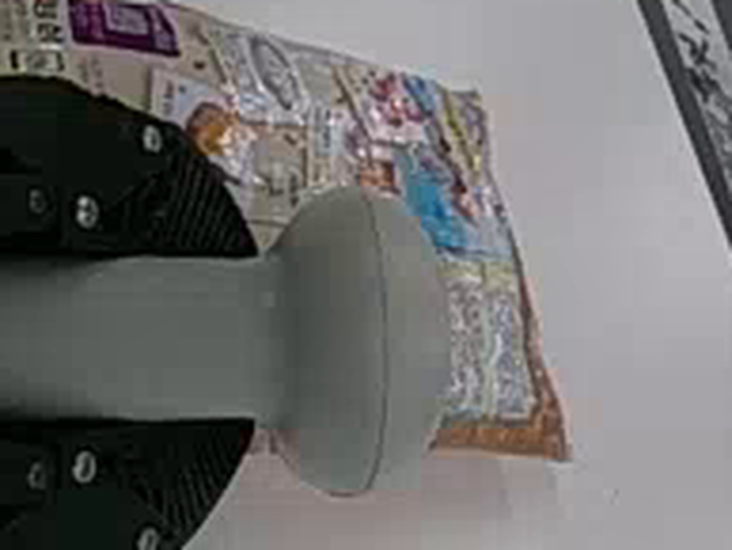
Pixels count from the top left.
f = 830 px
Operator: is the spot at 491,366 closer than 30 inches to the camera
Robot: Yes
Operator: Quick one: depth of the spot at 658,517? Measure in inches. Leave out the unit.
Robot: 15.1
Operator: Is the camera more than 50 inches away from the spot at 726,58?
Robot: Yes
